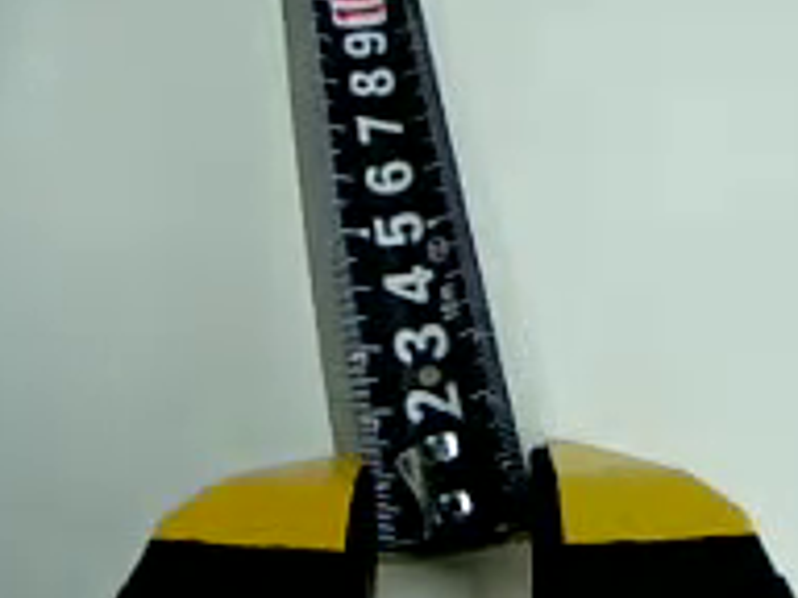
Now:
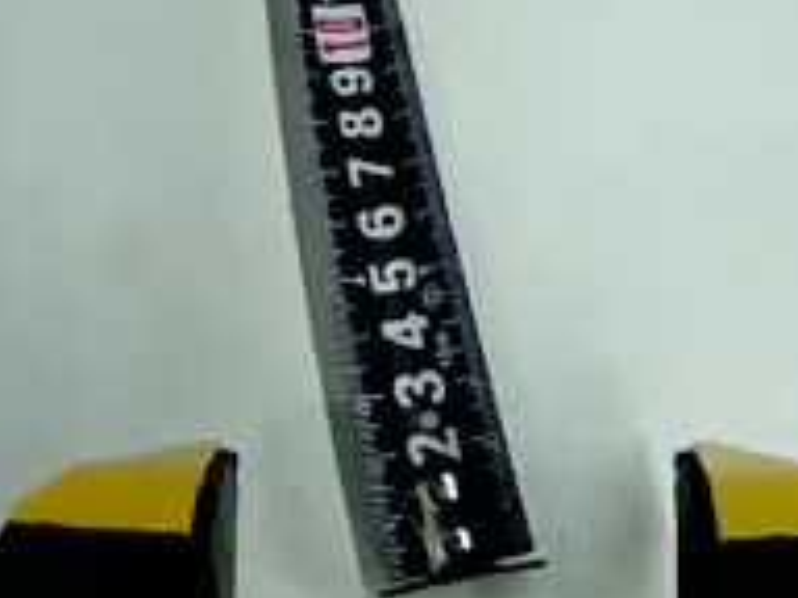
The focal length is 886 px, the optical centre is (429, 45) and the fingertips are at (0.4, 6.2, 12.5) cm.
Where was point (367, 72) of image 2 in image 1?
[393, 109]
